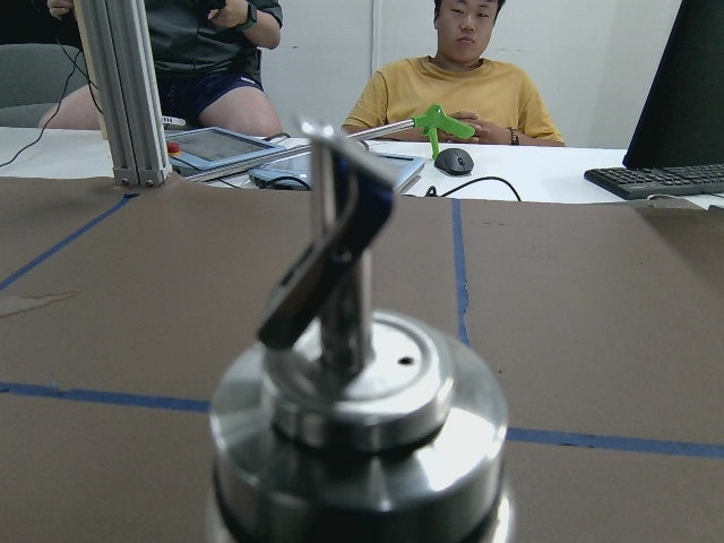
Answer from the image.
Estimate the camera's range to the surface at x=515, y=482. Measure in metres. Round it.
The camera is 0.28 m from the surface at x=515, y=482.
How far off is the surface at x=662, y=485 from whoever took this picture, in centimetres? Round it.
Approximately 28 cm.
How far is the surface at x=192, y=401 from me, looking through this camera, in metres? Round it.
0.33 m.
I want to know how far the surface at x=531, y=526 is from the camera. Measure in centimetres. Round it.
Roughly 25 cm.
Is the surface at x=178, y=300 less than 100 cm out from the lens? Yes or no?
Yes.
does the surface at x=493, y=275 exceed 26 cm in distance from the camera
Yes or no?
Yes.
